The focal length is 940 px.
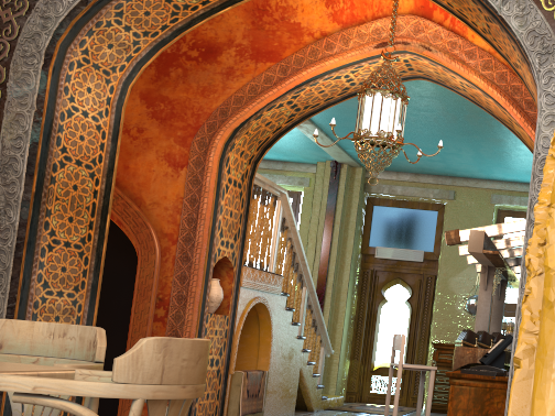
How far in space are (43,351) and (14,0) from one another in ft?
12.4

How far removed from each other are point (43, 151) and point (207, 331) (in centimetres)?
366

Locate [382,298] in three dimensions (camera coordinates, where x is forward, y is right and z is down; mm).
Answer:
(18227, 1914, 1704)

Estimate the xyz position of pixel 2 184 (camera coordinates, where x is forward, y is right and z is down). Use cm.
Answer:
(770, -186, -14)

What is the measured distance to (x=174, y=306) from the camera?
1073 cm

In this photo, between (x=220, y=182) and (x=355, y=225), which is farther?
(x=355, y=225)

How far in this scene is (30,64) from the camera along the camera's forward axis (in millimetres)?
7789

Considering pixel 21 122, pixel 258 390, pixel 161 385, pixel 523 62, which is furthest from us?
pixel 258 390

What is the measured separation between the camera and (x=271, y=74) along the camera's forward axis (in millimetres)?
10820

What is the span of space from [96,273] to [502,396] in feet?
12.2

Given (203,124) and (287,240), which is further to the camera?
(287,240)

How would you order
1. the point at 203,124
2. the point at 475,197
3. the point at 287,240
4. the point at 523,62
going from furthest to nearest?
the point at 475,197 → the point at 287,240 → the point at 203,124 → the point at 523,62

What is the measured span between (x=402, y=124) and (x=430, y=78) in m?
2.18

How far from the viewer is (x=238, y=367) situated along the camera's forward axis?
42.9 feet

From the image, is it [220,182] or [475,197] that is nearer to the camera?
[220,182]

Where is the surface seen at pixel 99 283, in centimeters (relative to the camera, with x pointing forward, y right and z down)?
(873, -141, 65)

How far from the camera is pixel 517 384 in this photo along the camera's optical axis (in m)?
1.03

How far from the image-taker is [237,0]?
8.70 metres

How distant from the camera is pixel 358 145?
9567mm

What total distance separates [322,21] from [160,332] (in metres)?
3.70

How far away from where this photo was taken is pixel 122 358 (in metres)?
3.41

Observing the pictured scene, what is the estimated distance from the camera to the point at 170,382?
11.5 feet

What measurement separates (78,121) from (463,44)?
4021 mm
